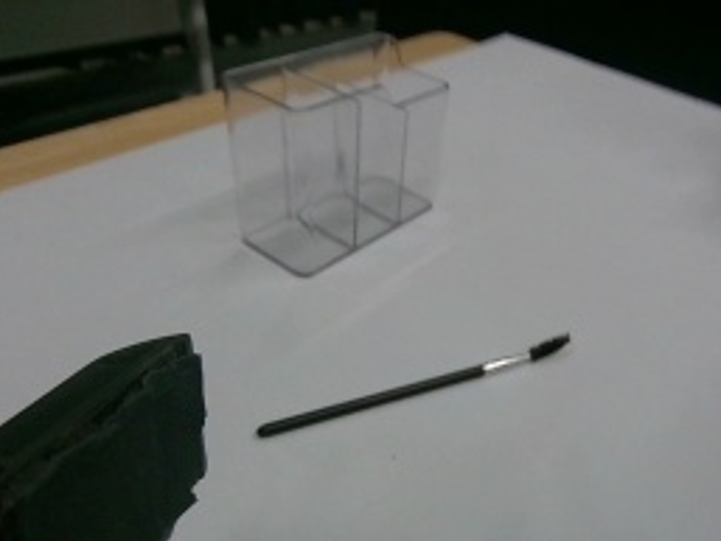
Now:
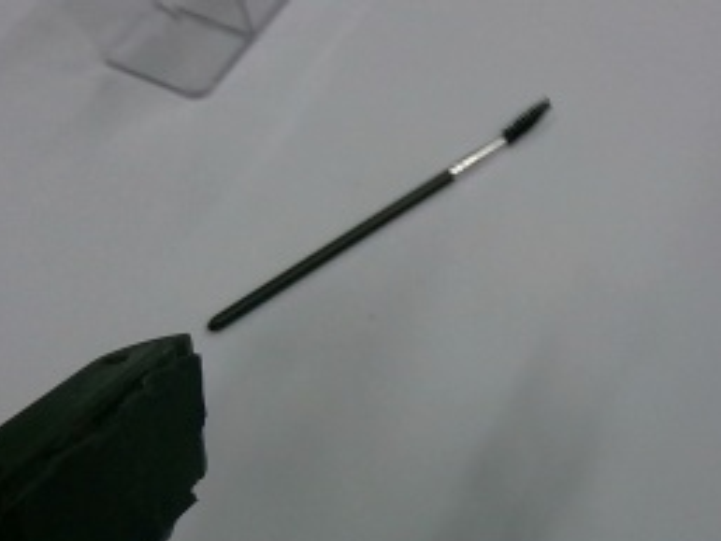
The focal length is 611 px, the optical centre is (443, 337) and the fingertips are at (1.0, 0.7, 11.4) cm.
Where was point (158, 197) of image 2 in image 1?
[249, 335]
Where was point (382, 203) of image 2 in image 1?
[422, 377]
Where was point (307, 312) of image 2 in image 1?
[342, 441]
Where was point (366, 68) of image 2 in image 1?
[434, 286]
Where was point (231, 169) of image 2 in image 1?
[312, 329]
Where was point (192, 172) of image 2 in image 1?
[281, 324]
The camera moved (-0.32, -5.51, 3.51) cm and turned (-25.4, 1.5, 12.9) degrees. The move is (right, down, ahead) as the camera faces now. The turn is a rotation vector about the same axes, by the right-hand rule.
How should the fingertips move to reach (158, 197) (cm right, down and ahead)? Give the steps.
Match in image 1: (249, 335)
Lens distortion: small
With the camera's turn undone = (249, 335) rotated by (25.4, -1.5, -12.9) degrees = (185, 99)
Disparity in y = 99 - 197 = -98 px
Pixels from centre = 99 - 337 = -238 px
Depth = (focal length * move down - pixels from centre * move ahead) / disparity = (611 * (-5.51) - (-238) * 3.51) / (-98) = (-3366.61 - (-835.38)) / (-98) = -2531.23 / (-98) = 25.8 cm
Right of the camera = (x - centre x) * depth / focal length = (158 - 443) * 25.8 / 611 = -12.0 cm
Down from the camera = (y - centre y) * depth / focal length = (197 - 337) * 25.8 / 611 = -5.9 cm
From the fingertips = (right, down, depth) - fingertips = (-12.0, -5.9, 25.8) - (1.0, 0.7, 11.4) = (-13.0, -6.6, 14.4) cm
Is that point where the fingertips would close? no
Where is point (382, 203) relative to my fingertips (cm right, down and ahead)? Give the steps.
Match in image 1: (422, 377)
Lens distortion: small
With the camera's turn undone = (422, 377) rotated by (25.4, -1.5, -12.9) degrees = (382, 103)
Disparity in y = 103 - 203 = -100 px
Pixels from centre = 103 - 337 = -234 px
Depth = (focal length * move down - pixels from centre * move ahead) / disparity = (611 * (-5.51) - (-234) * 3.51) / (-100) = (-3366.61 - (-821.34)) / (-100) = -2545.27 / (-100) = 25.5 cm
Right of the camera = (x - centre x) * depth / focal length = (382 - 443) * 25.5 / 611 = -2.5 cm
Down from the camera = (y - centre y) * depth / focal length = (203 - 337) * 25.5 / 611 = -5.6 cm
From the fingertips = (right, down, depth) - fingertips = (-2.5, -5.6, 25.5) - (1.0, 0.7, 11.4) = (-3.5, -6.3, 14.1) cm
Is that point where the fingertips would close? no
